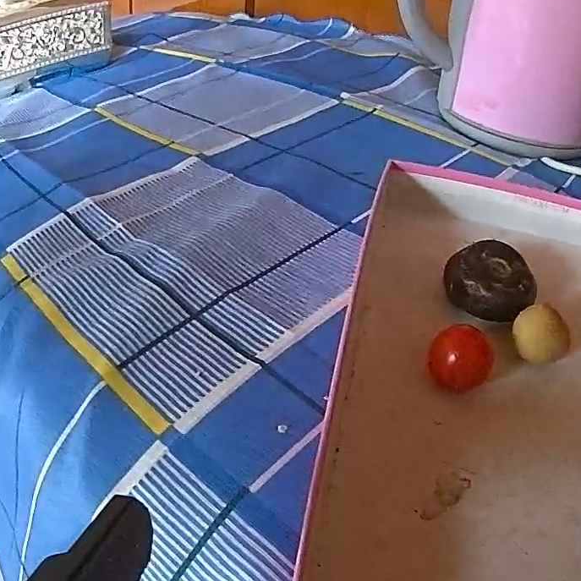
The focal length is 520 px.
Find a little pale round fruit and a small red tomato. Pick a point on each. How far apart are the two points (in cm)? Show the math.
Little pale round fruit: pixel (540, 332), depth ≈ 20.9 cm
Small red tomato: pixel (460, 358), depth ≈ 19.7 cm
Difference in the image plane ≈ 3.8 cm
Depth difference = 20.9 − 19.7 = 1.2 cm
Straight-line distance = √(difference in the image plane² + depth difference²) = √(3.8² + 1.2²) = 4.0 cm
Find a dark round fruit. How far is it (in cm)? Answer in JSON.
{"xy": [490, 279], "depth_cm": 22.7}
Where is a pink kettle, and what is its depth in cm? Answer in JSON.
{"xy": [528, 11], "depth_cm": 31.3}
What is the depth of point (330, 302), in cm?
24.0
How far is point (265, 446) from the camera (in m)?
0.180
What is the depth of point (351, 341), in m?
0.202
